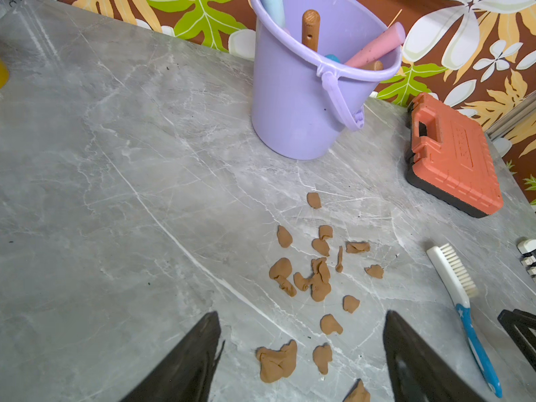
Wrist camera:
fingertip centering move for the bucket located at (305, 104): right by 0.3 in, up by 2.4 in
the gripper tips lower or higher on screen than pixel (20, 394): higher
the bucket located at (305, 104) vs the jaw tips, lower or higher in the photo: higher
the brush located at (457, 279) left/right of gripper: right
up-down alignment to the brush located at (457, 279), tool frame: down by 7.0 in
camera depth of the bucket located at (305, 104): 11.1 in
